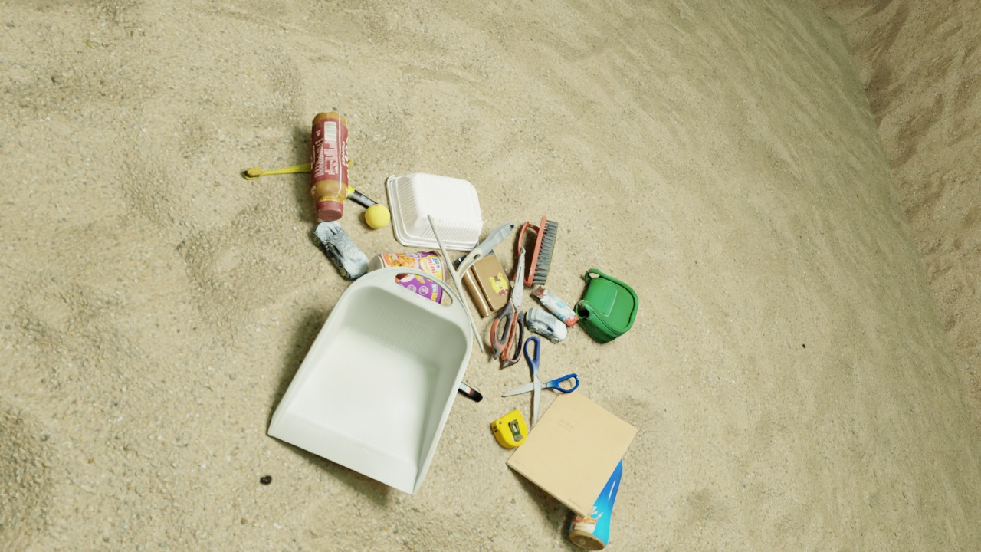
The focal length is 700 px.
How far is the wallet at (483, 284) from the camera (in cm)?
124.7
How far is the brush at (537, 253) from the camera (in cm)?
132.9
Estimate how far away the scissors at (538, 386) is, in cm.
123.6
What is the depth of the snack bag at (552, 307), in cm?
132.0
